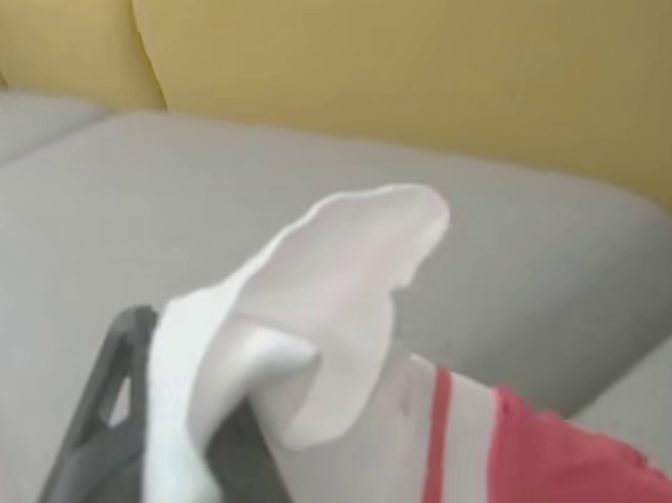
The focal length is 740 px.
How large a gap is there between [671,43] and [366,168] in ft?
1.000

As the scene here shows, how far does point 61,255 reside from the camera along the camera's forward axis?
0.839m

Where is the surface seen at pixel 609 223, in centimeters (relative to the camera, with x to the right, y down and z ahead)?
(22.3, -2.3, 69.2)

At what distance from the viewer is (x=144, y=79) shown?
1.501m

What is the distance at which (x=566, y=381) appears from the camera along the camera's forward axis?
0.596 metres

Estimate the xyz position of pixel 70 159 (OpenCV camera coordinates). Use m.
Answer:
(-0.439, -0.155, 1.188)

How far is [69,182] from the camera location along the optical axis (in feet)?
3.533

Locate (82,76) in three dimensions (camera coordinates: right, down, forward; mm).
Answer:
(-601, -425, 1713)

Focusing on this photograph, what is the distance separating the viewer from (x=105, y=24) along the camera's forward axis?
149.1 centimetres

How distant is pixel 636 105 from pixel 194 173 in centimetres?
50.6

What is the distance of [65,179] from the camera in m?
1.096

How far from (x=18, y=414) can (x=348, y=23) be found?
0.621 m

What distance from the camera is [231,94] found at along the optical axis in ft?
4.141

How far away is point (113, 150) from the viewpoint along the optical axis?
3.856 feet

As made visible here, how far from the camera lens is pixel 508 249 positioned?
0.650 m
